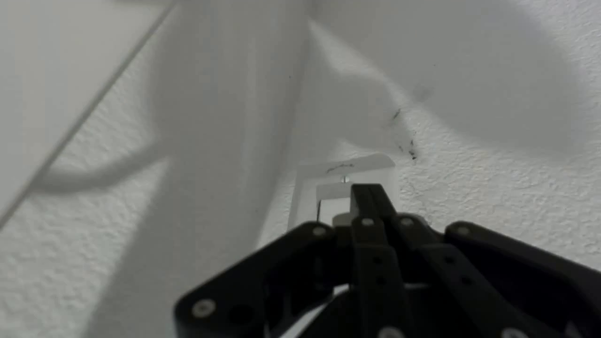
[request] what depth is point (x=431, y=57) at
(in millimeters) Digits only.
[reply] 297
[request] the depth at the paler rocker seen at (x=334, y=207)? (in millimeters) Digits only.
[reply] 230
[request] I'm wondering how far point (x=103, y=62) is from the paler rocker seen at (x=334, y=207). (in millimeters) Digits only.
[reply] 152
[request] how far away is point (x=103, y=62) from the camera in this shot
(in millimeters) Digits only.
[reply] 143
